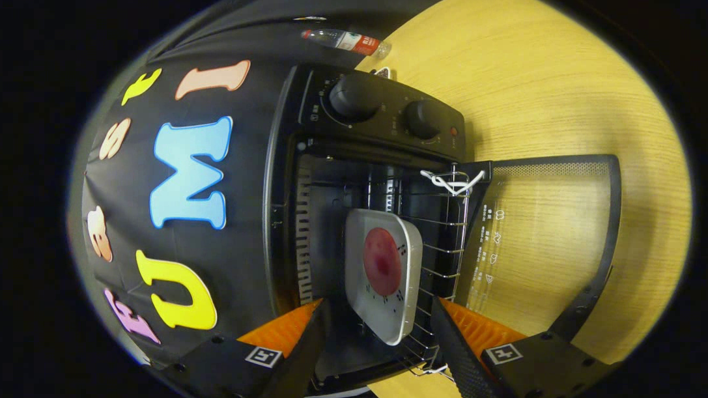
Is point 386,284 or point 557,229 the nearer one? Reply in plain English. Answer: Point 557,229 sits closer.
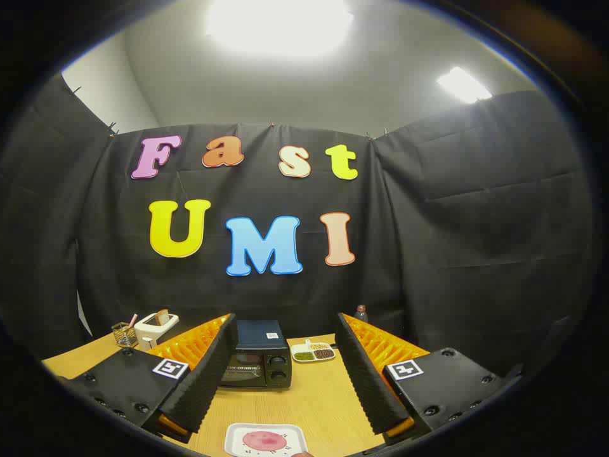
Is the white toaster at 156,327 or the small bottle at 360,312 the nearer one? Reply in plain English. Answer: The white toaster sits closer.
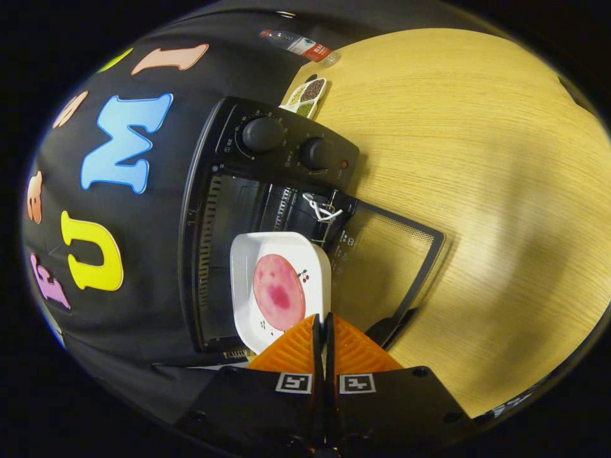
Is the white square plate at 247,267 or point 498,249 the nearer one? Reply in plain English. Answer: Point 498,249 sits closer.
